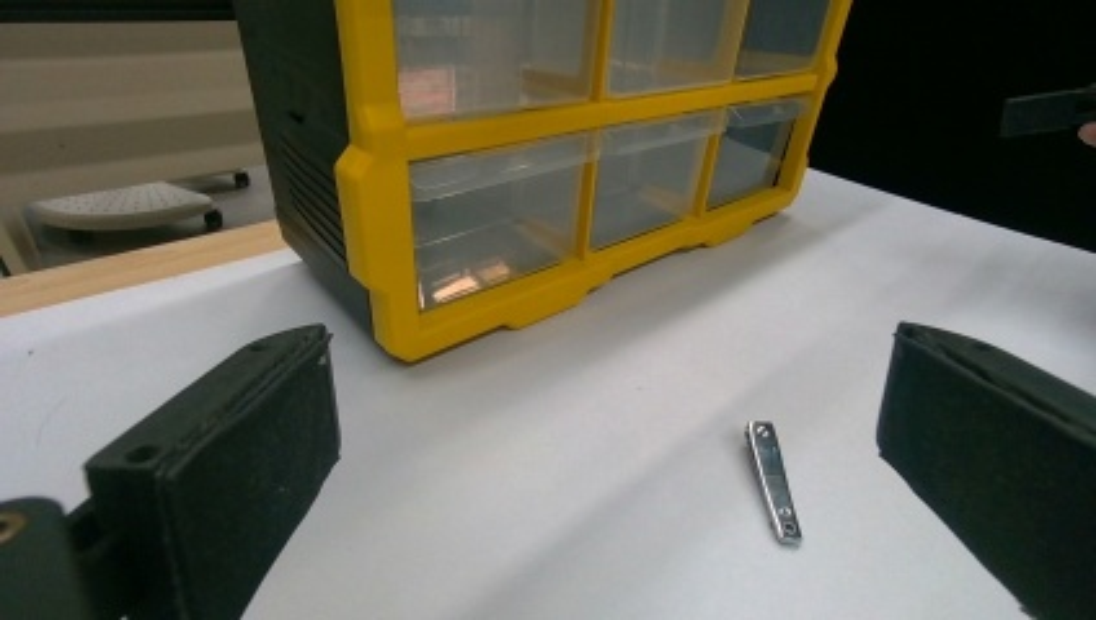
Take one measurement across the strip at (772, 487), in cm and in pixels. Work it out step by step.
Actual size ≈ 5.5 cm
Edge pixels: (756, 422), (787, 545)
Size in pixels = √((787 − 756)² + (545 − 422)²) = 127 px
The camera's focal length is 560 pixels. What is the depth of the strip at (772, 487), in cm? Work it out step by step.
Depth = focal length × actual size ÷ size in pixels = 560 × 5.5 ÷ 127 = 24.3 cm
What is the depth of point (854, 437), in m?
0.27
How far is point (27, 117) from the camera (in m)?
1.05
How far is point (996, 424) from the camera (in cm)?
6.9
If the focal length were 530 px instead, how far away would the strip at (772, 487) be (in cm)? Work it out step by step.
Depth = focal length × actual size ÷ size in pixels = 530 × 5.5 ÷ 127 = 23.0 cm
